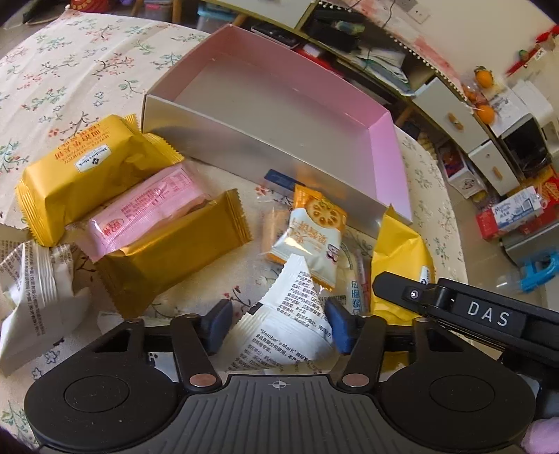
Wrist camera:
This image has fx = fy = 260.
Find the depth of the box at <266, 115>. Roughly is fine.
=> 256 mm
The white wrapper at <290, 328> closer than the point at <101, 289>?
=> yep
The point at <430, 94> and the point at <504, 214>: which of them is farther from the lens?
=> the point at <504, 214>
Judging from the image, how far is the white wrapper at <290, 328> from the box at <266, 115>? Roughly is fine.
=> 227 mm
